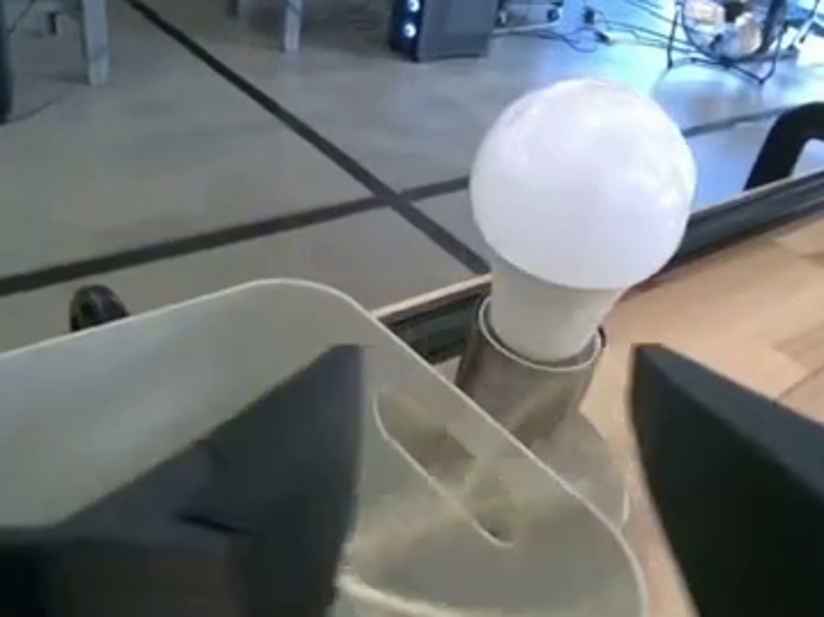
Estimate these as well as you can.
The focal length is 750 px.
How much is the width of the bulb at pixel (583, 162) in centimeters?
~6.4 cm
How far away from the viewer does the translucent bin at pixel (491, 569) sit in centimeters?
~19.1 cm
